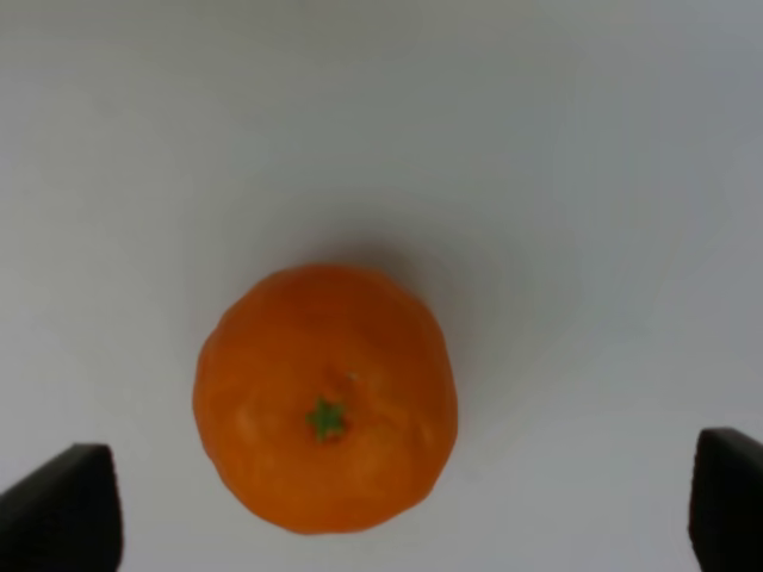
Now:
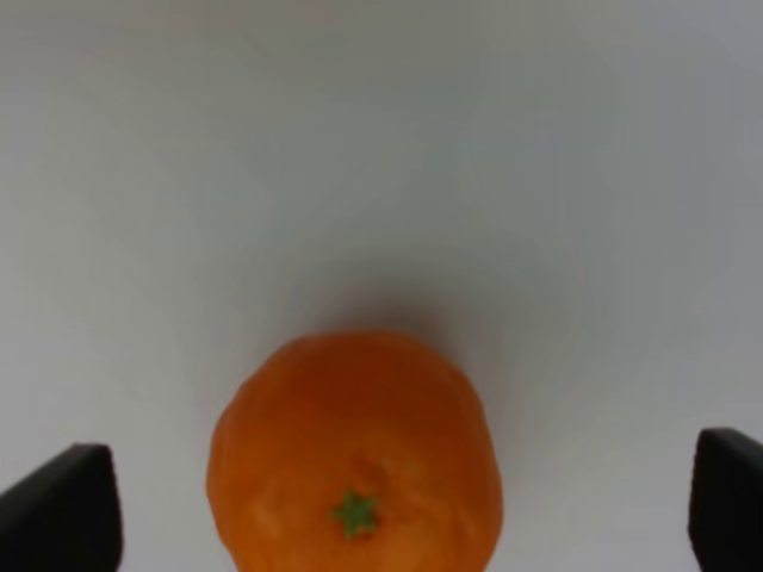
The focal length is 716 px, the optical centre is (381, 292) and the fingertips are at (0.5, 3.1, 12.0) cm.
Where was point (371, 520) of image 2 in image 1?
[339, 424]
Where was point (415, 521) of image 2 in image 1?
[378, 426]
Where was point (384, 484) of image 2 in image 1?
[352, 394]
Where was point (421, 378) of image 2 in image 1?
[387, 305]
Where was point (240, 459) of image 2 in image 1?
[223, 373]
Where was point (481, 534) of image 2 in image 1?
[436, 440]
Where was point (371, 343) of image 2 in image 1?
[343, 274]
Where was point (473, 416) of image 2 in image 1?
[434, 342]
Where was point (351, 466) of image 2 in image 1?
[323, 378]
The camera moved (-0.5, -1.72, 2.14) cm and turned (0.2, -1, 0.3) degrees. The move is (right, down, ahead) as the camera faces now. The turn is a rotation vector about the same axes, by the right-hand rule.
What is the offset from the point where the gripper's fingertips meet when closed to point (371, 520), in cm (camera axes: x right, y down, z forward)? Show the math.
Match in image 1: (339, 424)
Lens distortion: small
With the camera's turn undone = (339, 424) rotated by (-0.2, 1, -0.3) degrees = (352, 427)
Shift in y = 427 - 520 = -93 px
Pixels from centre = 427 - 292 = 135 px
Depth = (focal length × move down - pixels from centre × move ahead) / shift = (716 × (-1.72) - 135 × 2.14) / (-93) = (-1231.52 - 288.9) / (-93) = -1520.42 / (-93) = 16.3 cm
Right of the camera = (x - centre x) × depth / focal length = (371 - 381) × 16.3 / 716 = -0.2 cm
Down from the camera = (y - centre y) × depth / focal length = (520 - 292) × 16.3 / 716 = 5.2 cm
From the fingertips = (right, down, depth) - fingertips = (-0.2, 5.2, 16.3) - (0.5, 3.1, 12.0) = (-0.7, 2.1, 4.3) cm
Is that point where the fingertips would close? no
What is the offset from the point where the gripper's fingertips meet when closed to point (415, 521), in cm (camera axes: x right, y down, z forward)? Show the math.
Match in image 1: (378, 426)
Lens distortion: small
With the camera's turn undone = (378, 426) rotated by (-0.2, 1, -0.3) degrees = (391, 429)
Shift in y = 429 - 521 = -92 px
Pixels from centre = 429 - 292 = 137 px
Depth = (focal length × move down - pixels from centre × move ahead) / shift = (716 × (-1.72) - 137 × 2.14) / (-92) = (-1231.52 - 293.18) / (-92) = -1524.7 / (-92) = 16.6 cm
Right of the camera = (x - centre x) × depth / focal length = (415 - 381) × 16.6 / 716 = 0.8 cm
Down from the camera = (y - centre y) × depth / focal length = (521 - 292) × 16.6 / 716 = 5.3 cm
From the fingertips = (right, down, depth) - fingertips = (0.8, 5.3, 16.6) - (0.5, 3.1, 12.0) = (0.3, 2.2, 4.6) cm
Is that point where the fingertips would close? no
